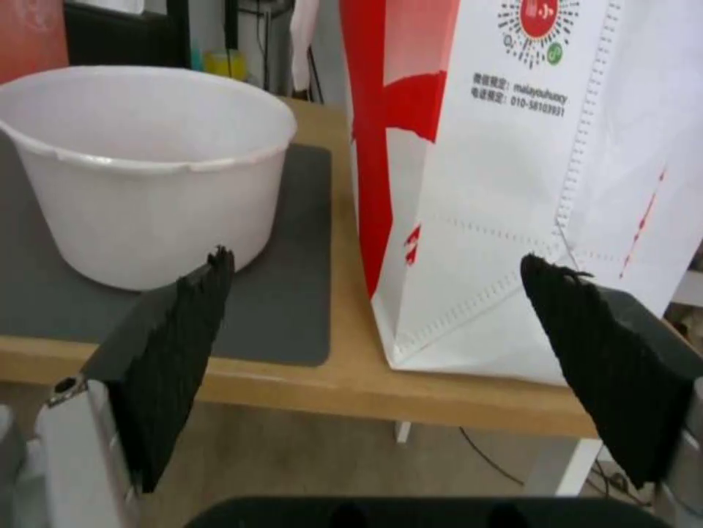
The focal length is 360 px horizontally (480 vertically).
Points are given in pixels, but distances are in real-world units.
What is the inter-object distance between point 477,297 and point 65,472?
22.8 centimetres

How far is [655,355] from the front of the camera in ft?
0.253

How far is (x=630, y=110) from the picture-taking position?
0.203 metres

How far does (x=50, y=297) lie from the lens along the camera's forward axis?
0.930ft

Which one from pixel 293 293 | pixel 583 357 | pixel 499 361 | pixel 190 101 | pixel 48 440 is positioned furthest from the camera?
pixel 190 101

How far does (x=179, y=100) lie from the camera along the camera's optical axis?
0.404 meters

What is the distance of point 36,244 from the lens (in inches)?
12.78

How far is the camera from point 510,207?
224mm

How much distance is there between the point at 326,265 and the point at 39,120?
27.2 centimetres

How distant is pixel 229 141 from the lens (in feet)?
1.363

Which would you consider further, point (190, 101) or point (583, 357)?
point (190, 101)

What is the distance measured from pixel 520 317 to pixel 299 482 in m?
0.992

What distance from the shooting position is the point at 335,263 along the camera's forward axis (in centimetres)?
36.4

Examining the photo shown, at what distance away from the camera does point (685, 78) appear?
0.194 m

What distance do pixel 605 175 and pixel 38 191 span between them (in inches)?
15.07

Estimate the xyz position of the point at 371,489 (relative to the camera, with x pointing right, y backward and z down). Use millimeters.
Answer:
(62, -1099, 525)

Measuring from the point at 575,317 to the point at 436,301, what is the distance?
14.8 centimetres

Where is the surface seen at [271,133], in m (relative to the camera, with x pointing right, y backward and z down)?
(-0.084, -0.375, -0.102)

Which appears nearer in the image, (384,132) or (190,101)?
(384,132)

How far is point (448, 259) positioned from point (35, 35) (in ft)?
1.472

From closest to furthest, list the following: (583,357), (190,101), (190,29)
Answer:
(583,357) → (190,101) → (190,29)

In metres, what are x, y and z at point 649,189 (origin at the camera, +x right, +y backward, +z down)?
(0.184, -0.217, -0.034)

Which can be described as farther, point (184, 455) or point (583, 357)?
point (184, 455)
